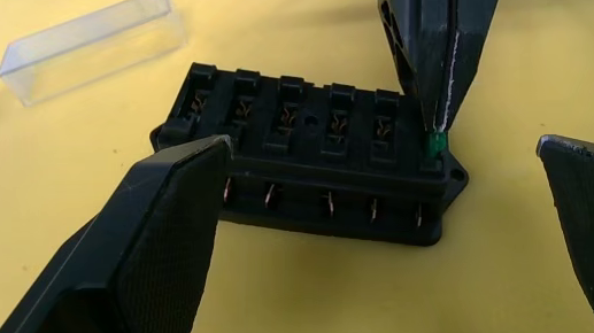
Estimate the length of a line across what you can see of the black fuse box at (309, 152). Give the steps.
Physical size ≈ 4.7 cm
Edges: (298, 230), (319, 87)
Size in pixels = √((319 - 298)² + (230 - 87)²) = 145 px
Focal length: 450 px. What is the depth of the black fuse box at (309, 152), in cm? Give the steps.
Distance = focal length × physical size / size in pixels = 450 × 4.7 / 145 = 14.6 cm
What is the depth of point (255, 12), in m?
0.25
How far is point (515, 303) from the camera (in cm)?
11.5
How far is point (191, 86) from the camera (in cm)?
15.6
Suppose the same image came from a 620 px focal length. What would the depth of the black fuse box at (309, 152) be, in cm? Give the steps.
Distance = focal length × physical size / size in pixels = 620 × 4.7 / 145 = 20.1 cm
